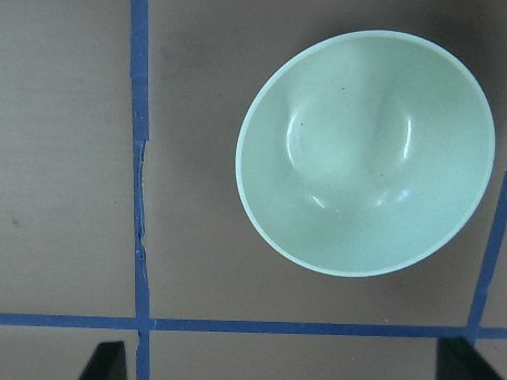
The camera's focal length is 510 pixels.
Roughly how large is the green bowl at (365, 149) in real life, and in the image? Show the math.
Real span ≈ 13.4 cm
Edges: (236, 153), (493, 153)
Span in pixels = 493 - 236 = 257 px
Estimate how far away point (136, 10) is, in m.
0.290
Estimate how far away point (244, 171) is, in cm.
27.2
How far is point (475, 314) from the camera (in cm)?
36.8
